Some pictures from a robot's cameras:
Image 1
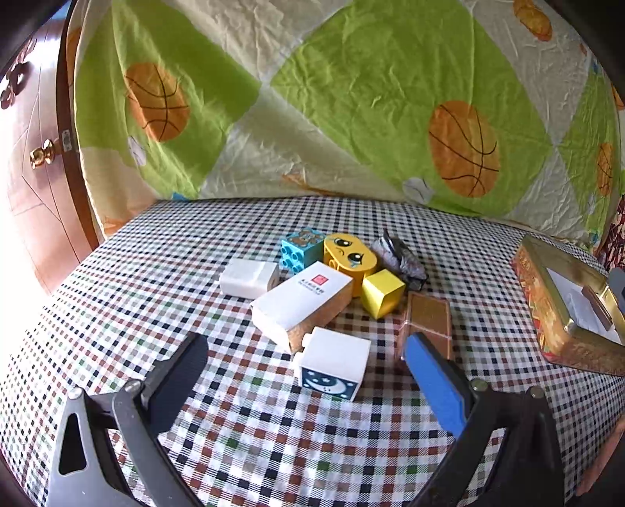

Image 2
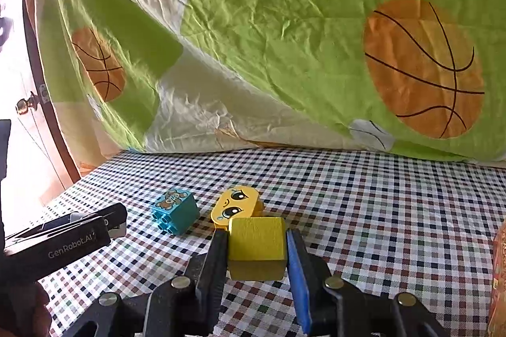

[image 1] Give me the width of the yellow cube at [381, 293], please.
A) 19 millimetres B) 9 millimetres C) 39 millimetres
C
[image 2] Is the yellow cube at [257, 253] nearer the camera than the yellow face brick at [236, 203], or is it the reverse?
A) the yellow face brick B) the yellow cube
B
